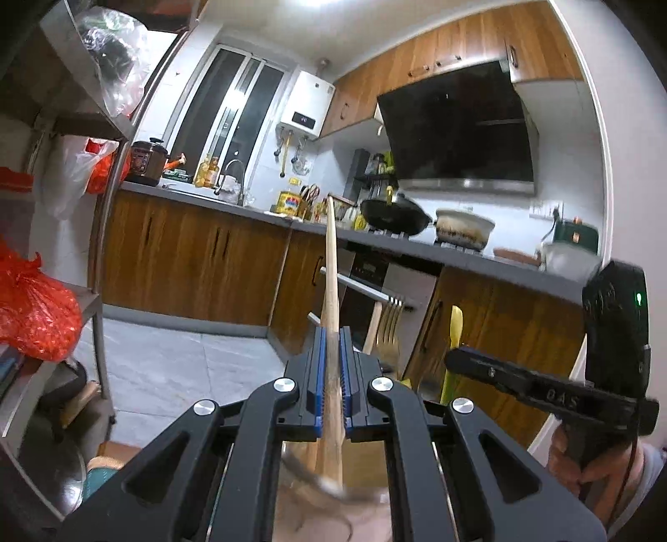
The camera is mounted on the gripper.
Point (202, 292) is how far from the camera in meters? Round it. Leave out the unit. 1.4
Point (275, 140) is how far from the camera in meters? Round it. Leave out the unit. 1.9
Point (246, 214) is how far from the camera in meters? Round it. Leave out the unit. 1.4
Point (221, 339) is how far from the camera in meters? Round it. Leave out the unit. 1.4
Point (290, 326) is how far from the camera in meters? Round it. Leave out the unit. 1.4
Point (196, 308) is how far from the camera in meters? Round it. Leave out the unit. 1.4
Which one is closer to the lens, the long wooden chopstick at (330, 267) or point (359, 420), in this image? point (359, 420)
